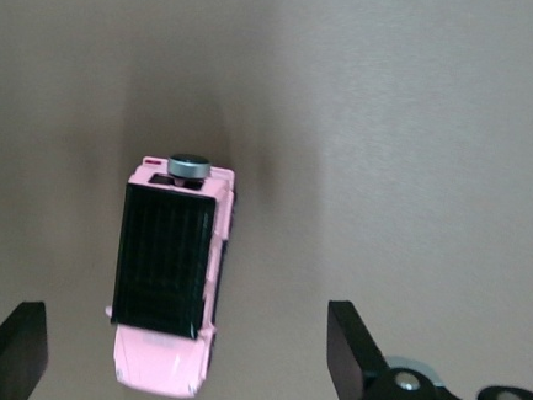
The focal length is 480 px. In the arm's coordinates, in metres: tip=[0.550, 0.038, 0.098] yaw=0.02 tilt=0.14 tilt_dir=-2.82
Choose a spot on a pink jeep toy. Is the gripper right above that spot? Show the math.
Pink jeep toy: pixel (180, 197)
Where the gripper would land: (213, 247)
Gap right in the image ≈ -0.015 m
Gap up in the image ≈ 0.024 m
Image right, in the arm's axes = (cos(yaw), sin(yaw)) = (cos(0.02), sin(0.02)) = (1.000, 0.020)
Image up, in the arm's axes = (-sin(yaw), cos(yaw)) = (-0.020, 1.000)
Move = gap right × image right + gap up × image up = -0.015 × (1.000, 0.020) + 0.024 × (-0.020, 1.000) = (-0.015, 0.024) m
Target = tip + move = (0.550, 0.038) + (-0.015, 0.024) = (0.535, 0.062) m
Length of the move = √((-0.015)² + 0.024²) = 0.028 m
Lined up (within 0.02 m)? 0.028 ≥ 0.02, so no
